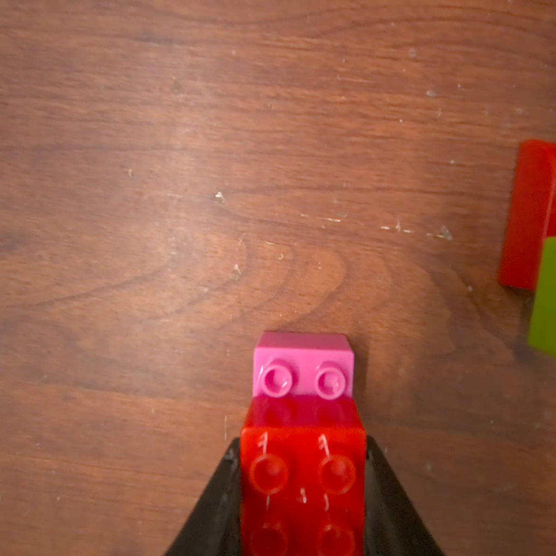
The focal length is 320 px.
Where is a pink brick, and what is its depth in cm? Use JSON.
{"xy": [303, 362], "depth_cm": 9.5}
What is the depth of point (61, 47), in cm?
10.8
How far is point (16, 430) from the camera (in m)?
0.123
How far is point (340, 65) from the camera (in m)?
0.108
